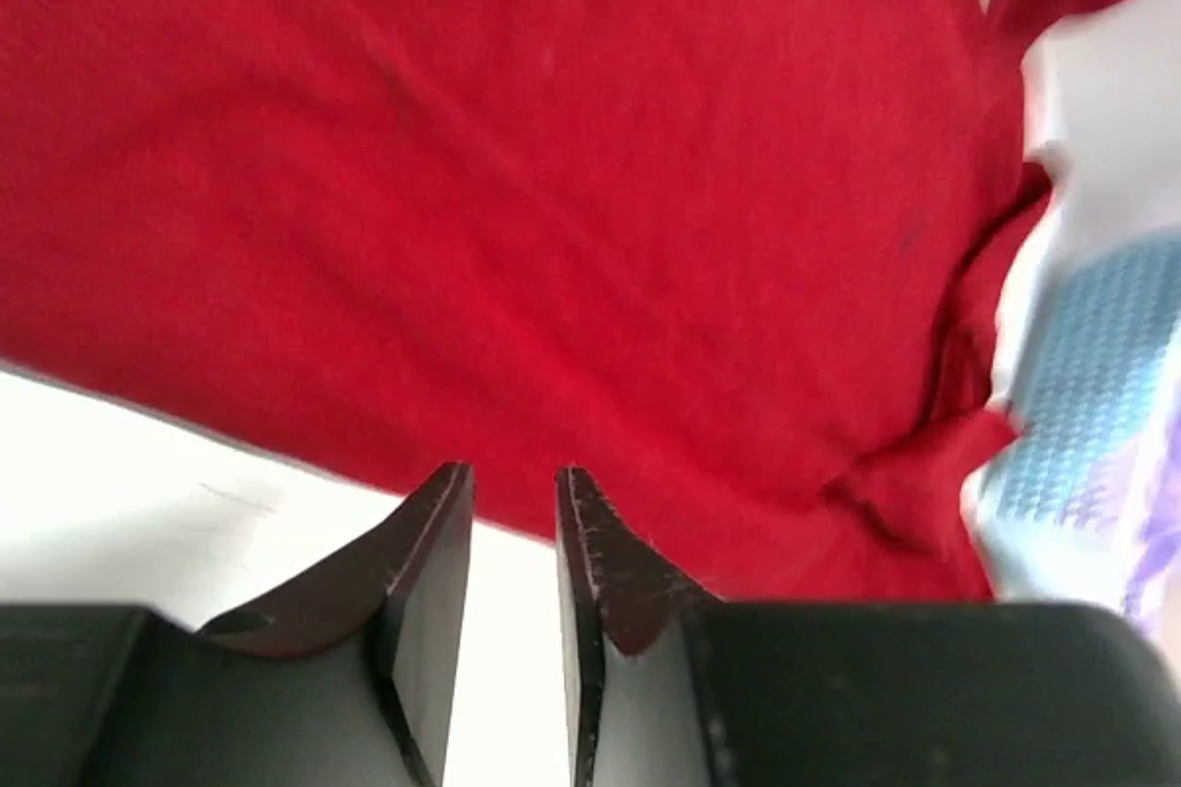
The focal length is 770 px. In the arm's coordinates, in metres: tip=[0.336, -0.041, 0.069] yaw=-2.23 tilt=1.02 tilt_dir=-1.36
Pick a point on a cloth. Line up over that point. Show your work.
Cloth: pixel (661, 204)
Spot straight below the gripper: (343, 434)
Error right in the picture ~ 0.127 m
Error up in the picture ~ 0.061 m
Picture right, in the arm's axes = (cos(yaw), sin(yaw)) = (cos(-2.23), sin(-2.23)) = (-0.612, -0.790)
Picture up, in the arm's axes = (-sin(yaw), cos(yaw)) = (0.790, -0.612)
Move = error right * picture right + error up * picture up = 0.127 * (-0.612, -0.790) + 0.061 * (0.790, -0.612) = (-0.030, -0.138) m
New position = tip + move = (0.336, -0.041) + (-0.030, -0.138) = (0.306, -0.179) m
Length of the move = sqrt((-0.030)**2 + (-0.138)**2) = 0.141 m
Lined up before the move (within 0.02 m)? 0.141 >= 0.02, so no
